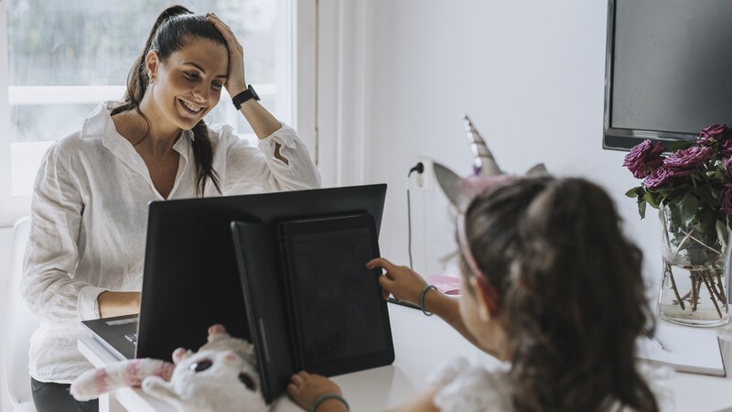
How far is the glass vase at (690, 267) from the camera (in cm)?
158.6
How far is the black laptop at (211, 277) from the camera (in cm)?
120.8
